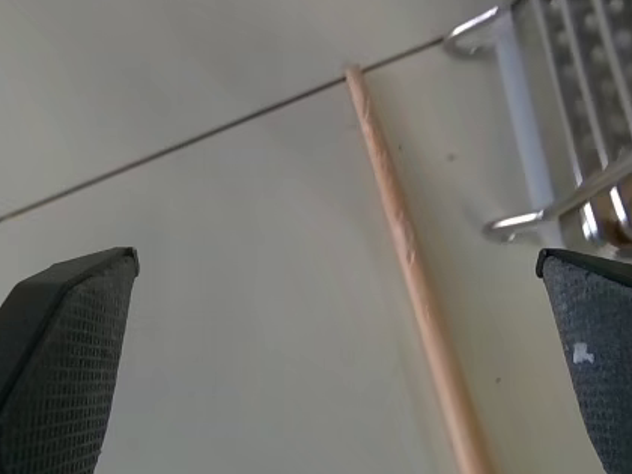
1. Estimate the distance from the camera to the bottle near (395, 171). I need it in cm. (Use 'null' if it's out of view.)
null
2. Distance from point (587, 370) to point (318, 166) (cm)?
9.1
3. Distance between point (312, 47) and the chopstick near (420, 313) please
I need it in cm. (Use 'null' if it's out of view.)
8.3
